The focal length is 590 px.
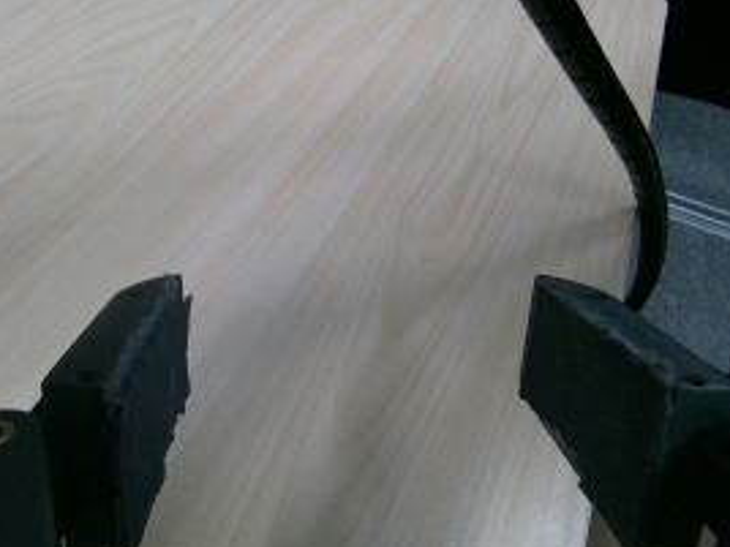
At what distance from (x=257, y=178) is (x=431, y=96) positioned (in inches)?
4.13

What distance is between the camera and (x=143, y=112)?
0.825ft

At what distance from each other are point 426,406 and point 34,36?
260mm

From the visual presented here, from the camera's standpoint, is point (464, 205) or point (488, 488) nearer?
point (488, 488)

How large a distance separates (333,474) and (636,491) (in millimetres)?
98

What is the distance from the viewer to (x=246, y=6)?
32.4 cm

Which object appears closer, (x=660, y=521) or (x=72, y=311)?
(x=660, y=521)

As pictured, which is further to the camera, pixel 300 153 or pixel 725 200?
pixel 725 200

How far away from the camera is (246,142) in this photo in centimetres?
24.8

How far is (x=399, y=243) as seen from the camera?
22.2 cm

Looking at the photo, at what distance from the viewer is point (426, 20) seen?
34.2cm

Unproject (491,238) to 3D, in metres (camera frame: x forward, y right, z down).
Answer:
(0.232, 0.048, -0.013)

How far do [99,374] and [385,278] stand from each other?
0.15 m

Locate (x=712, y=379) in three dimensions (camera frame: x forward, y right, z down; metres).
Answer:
(0.074, 0.041, 0.013)

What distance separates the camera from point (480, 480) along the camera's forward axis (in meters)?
0.17

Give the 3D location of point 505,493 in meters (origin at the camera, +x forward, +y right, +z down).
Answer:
(0.166, 0.038, 0.061)

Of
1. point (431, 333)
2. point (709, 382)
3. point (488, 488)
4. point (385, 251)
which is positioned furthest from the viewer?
point (385, 251)

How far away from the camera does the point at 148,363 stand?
0.08m

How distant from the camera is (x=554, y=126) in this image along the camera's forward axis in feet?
0.94

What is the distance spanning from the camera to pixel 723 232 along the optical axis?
48.71 inches

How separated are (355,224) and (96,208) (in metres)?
0.10

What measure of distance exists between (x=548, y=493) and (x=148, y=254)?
5.78 inches

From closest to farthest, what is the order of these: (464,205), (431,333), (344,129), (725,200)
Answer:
1. (431,333)
2. (464,205)
3. (344,129)
4. (725,200)
